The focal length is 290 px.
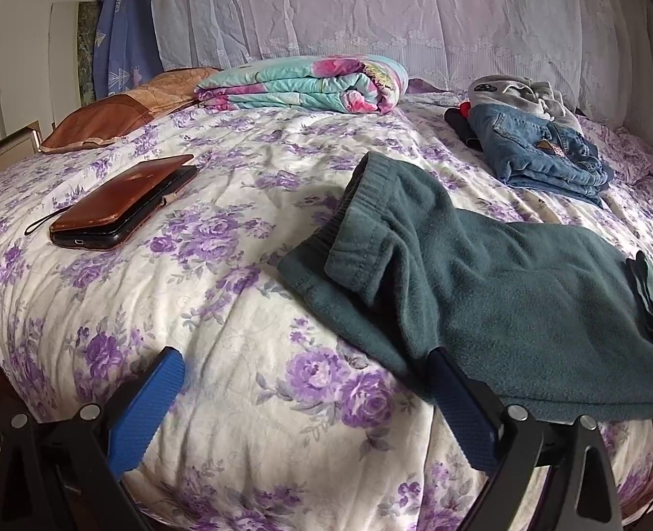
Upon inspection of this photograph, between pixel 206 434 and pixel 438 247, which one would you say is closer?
pixel 206 434

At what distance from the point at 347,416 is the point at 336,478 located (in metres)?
0.023

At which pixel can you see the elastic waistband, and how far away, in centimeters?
(355,205), 12.7 centimeters

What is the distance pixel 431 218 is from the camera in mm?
158

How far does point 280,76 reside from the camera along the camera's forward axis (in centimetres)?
50.0

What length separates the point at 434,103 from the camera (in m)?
0.690

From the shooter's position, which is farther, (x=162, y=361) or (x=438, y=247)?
(x=438, y=247)

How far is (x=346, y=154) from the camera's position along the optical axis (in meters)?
0.279

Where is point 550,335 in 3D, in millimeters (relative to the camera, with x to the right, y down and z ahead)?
(117, 35, 116)

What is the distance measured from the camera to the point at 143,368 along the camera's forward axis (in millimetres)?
93

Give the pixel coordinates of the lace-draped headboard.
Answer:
(402, 10)

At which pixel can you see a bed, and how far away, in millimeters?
[221,301], 119 millimeters

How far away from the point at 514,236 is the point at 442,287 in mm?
83

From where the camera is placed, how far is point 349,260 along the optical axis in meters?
0.109

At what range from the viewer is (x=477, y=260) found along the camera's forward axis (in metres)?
0.153

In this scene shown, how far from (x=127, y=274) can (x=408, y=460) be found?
15.4cm

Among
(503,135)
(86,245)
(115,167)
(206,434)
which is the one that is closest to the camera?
(206,434)

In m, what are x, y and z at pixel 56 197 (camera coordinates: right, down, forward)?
(-0.250, -0.066, 0.181)

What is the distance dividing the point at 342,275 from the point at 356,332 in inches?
0.89

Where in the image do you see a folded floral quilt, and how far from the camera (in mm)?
[307,84], 494 mm

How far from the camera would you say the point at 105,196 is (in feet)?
0.573

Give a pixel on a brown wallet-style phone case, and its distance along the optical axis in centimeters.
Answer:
(121, 210), 15.5 centimeters
